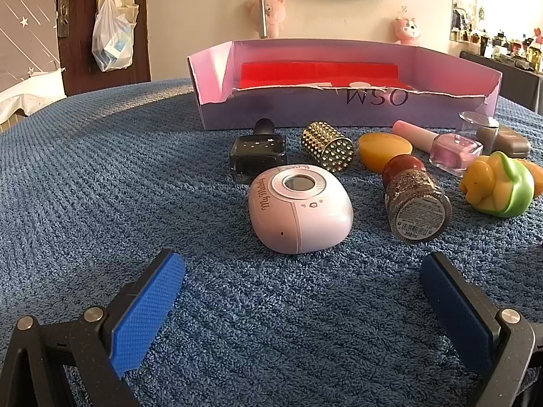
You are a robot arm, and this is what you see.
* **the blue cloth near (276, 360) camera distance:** 78 mm
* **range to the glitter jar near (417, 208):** 121 mm
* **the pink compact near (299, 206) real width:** 44 mm
